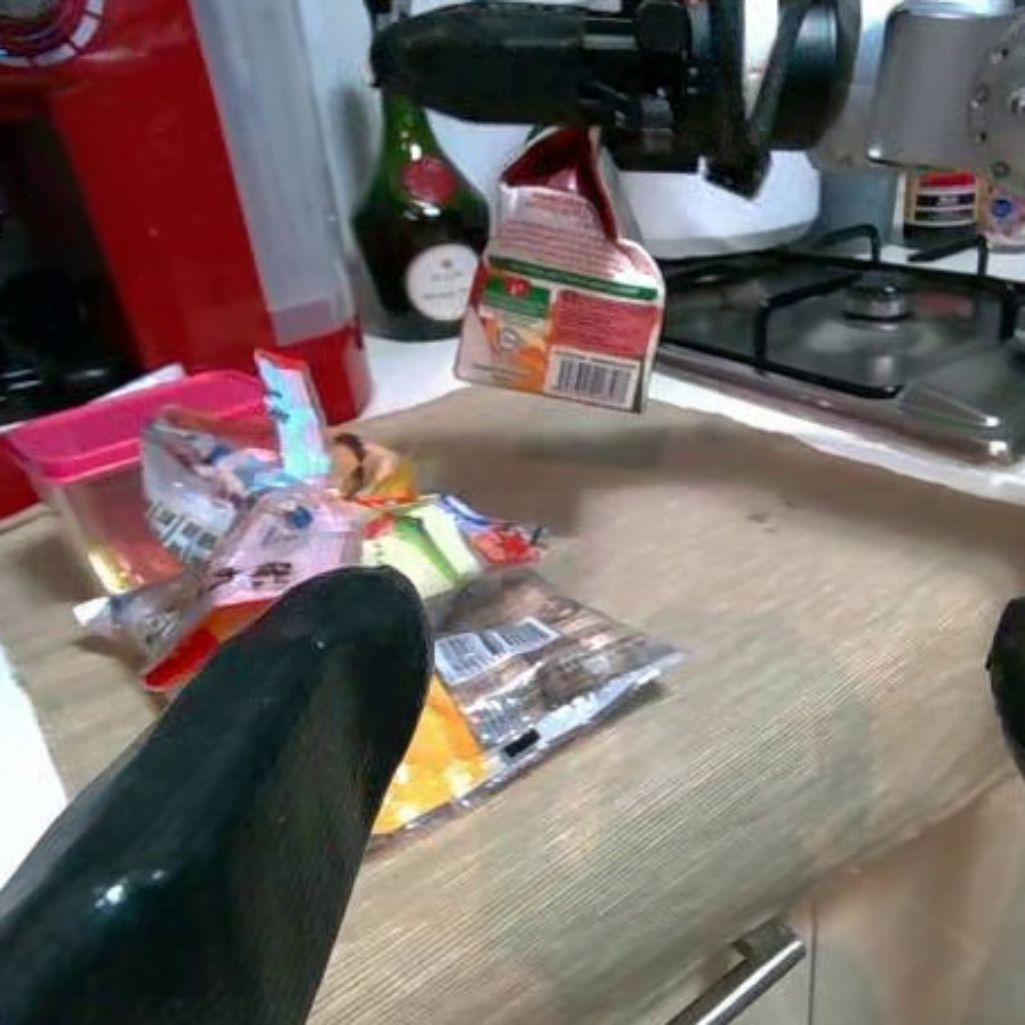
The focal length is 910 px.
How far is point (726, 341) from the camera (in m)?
0.540
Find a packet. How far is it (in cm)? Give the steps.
Pixel: (564, 300)
Edges: (547, 397), (598, 149)
Span in the image = sqrt((598 - 547)^2 + (397 - 149)^2) = 253 px
Real span: about 7.7 cm
Depth = focal length * real span / span in the image = 910 * 7.7 / 253 = 27.7 cm
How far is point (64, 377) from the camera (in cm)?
45.0
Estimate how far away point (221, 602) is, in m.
0.192
